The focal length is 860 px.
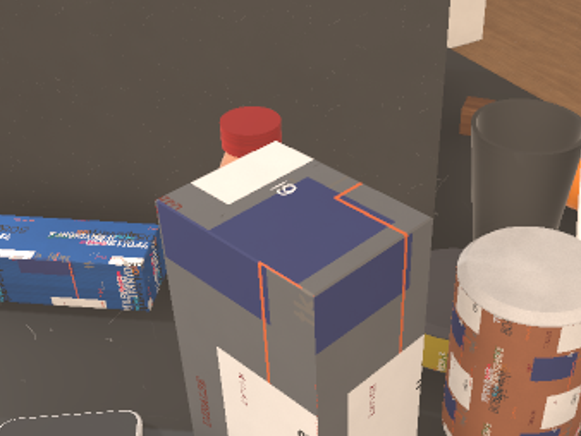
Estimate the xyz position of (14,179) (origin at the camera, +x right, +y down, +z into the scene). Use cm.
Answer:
(-17.7, -2.4, 57.5)

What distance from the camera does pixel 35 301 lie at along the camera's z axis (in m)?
0.56

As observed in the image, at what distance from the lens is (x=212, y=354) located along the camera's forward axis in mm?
384

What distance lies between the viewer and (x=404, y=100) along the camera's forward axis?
49.9 centimetres

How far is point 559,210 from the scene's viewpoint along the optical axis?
0.53 m

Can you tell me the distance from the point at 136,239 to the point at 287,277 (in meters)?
0.25

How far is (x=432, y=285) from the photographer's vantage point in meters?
0.50

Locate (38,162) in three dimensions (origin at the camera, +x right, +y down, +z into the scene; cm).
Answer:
(-15.8, -3.5, 56.5)

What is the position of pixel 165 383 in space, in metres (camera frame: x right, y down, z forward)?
(-0.071, 0.095, 0.494)

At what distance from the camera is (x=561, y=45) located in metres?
2.75

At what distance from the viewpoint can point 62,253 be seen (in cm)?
53.9

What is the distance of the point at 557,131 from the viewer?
54.4 centimetres

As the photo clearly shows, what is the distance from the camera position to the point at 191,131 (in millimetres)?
534

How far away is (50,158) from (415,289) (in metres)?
0.30
